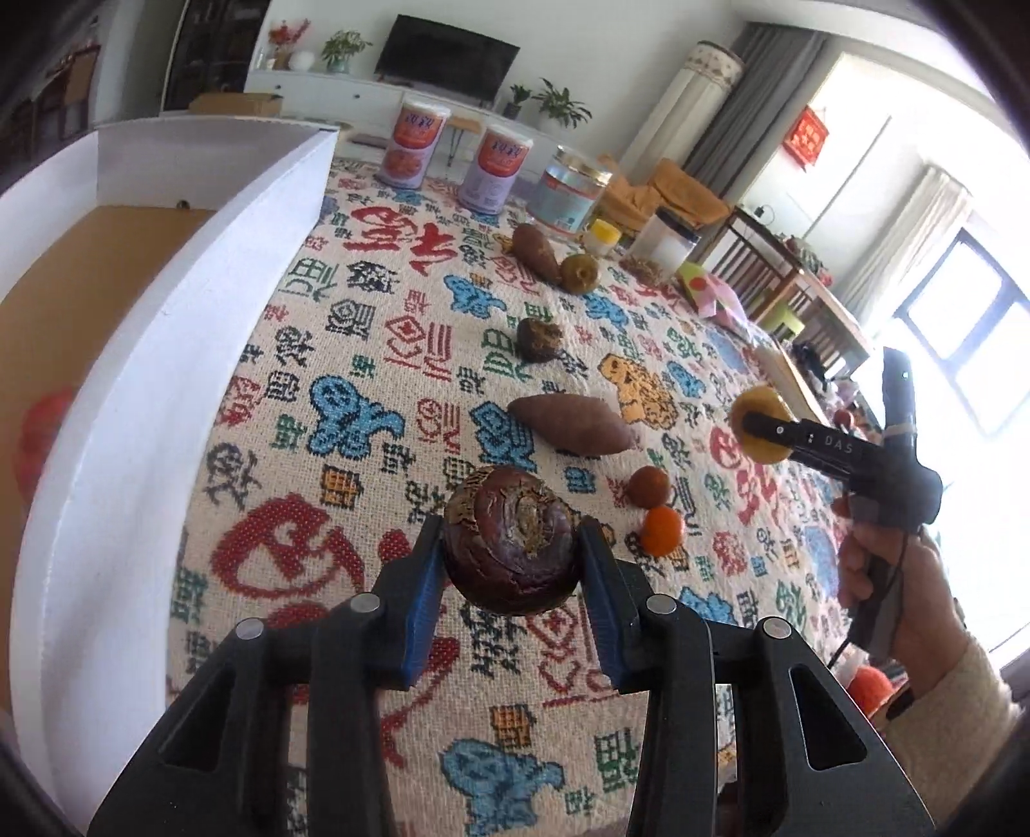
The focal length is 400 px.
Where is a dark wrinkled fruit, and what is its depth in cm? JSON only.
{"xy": [509, 556], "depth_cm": 9.7}
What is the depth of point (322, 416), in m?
0.213
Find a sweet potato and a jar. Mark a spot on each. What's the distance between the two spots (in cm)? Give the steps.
Sweet potato: at (580, 425), depth ≈ 25.7 cm
Jar: at (570, 187), depth ≈ 46.3 cm
Difference in the image plane ≈ 32.3 cm
Depth difference = 46.3 - 25.7 = 20.6 cm
Straight-line distance = √(difference in the image plane² + depth difference²) = √(32.3² + 20.6²) = 38.3 cm
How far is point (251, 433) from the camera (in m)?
0.186
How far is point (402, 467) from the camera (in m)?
0.219
